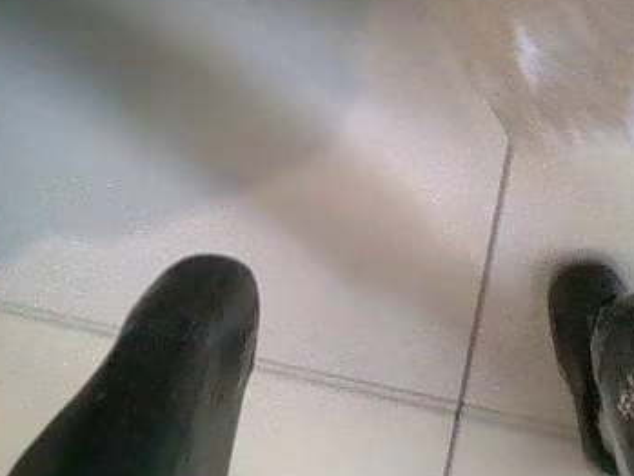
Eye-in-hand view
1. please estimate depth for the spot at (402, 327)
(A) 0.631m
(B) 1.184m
(A)
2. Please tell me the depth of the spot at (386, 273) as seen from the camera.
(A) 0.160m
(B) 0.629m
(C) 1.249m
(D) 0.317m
(B)
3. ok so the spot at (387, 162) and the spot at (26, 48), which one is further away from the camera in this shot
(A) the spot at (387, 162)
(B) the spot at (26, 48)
(B)
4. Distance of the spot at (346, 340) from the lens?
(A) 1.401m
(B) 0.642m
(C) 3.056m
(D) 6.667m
(B)
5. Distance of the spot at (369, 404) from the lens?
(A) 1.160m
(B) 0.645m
(B)
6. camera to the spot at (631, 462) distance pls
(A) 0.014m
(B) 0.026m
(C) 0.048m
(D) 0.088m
(D)
